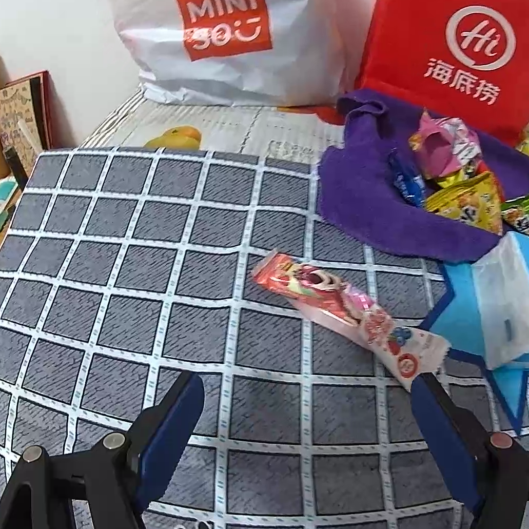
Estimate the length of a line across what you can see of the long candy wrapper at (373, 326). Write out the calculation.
True span: about 12.4 cm
Edge pixels: (269, 253), (435, 370)
Span in the image = sqrt((435 - 269)^2 + (370 - 253)^2) = 203 px
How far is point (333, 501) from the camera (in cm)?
13.1
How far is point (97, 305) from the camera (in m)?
0.16
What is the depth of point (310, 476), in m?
0.14
